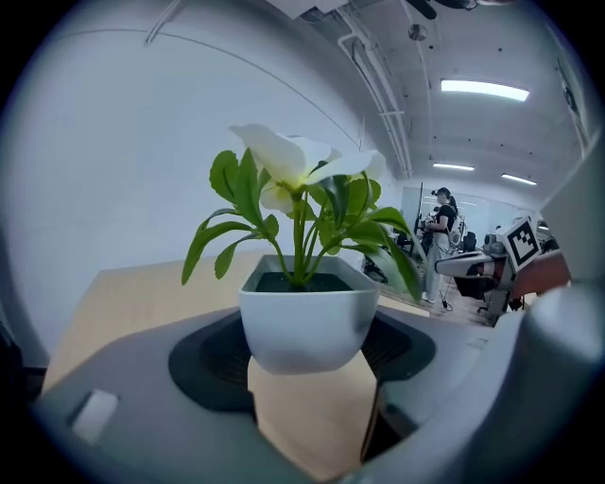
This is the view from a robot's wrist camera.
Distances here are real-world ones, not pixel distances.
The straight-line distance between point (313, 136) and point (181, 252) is 1.36 meters.
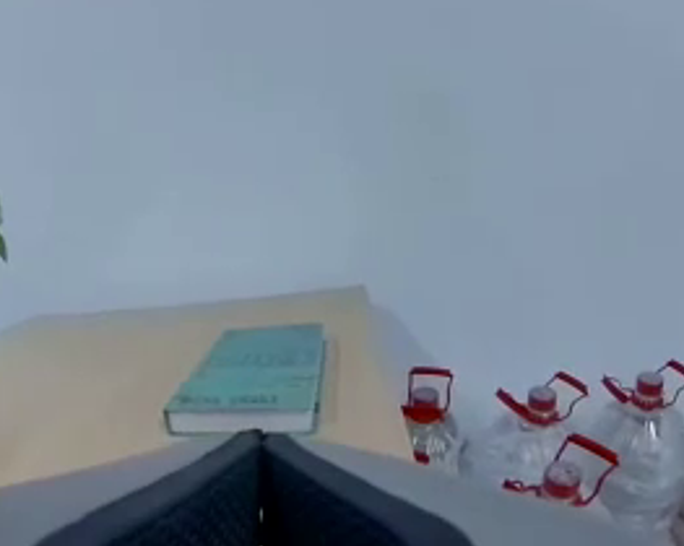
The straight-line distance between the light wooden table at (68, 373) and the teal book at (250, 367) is 0.36 meters.
